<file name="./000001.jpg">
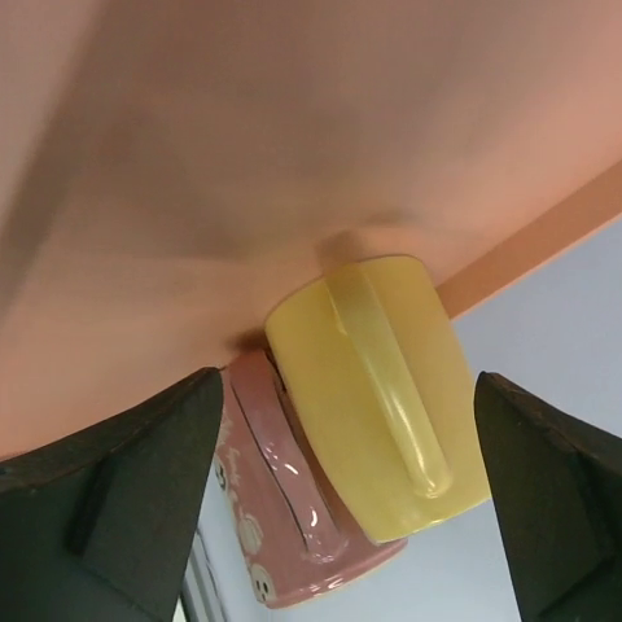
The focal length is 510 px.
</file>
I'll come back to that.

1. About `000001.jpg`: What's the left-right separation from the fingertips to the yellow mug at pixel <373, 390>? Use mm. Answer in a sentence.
The sideways correction needed to align the end effector with the yellow mug at pixel <373, 390> is 9 millimeters right.
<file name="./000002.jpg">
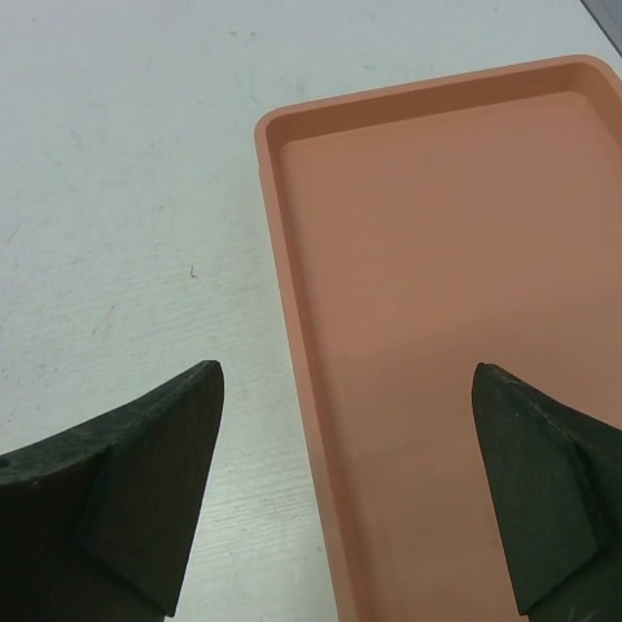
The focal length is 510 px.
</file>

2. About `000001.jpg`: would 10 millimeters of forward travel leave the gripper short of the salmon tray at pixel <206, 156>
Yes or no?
yes
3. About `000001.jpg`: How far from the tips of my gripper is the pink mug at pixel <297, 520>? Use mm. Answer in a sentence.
The pink mug at pixel <297, 520> lies roughly 113 millimeters from the fingertips.
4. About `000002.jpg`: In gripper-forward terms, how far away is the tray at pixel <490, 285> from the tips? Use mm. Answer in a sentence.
The fingertips would draw even with the tray at pixel <490, 285> after a forward move of 104 millimeters.
